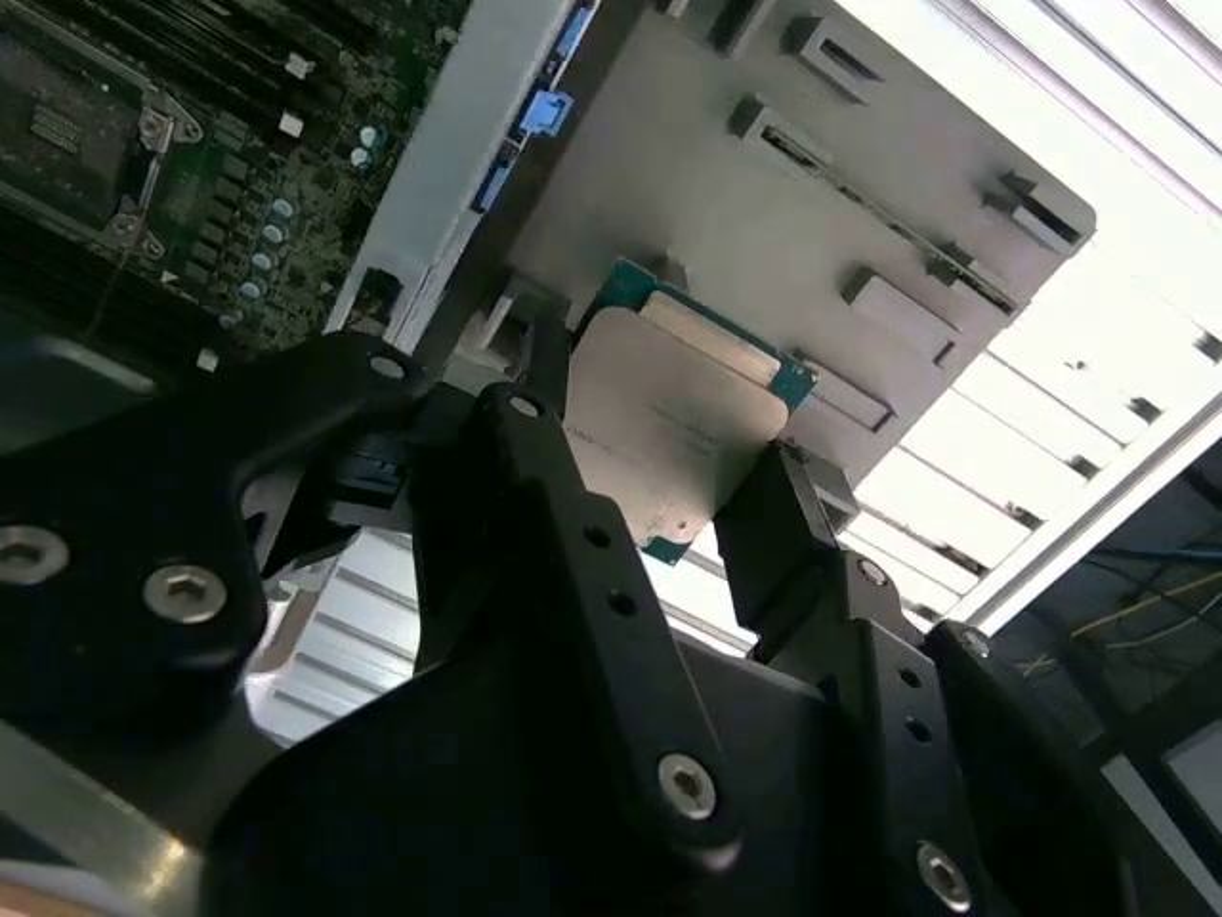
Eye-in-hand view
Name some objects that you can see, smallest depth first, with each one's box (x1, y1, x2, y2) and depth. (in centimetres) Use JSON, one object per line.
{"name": "metal server chassis", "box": [0, 327, 1130, 917], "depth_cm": 6.8}
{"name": "green circuit board", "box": [0, 0, 470, 355], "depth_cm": 30.7}

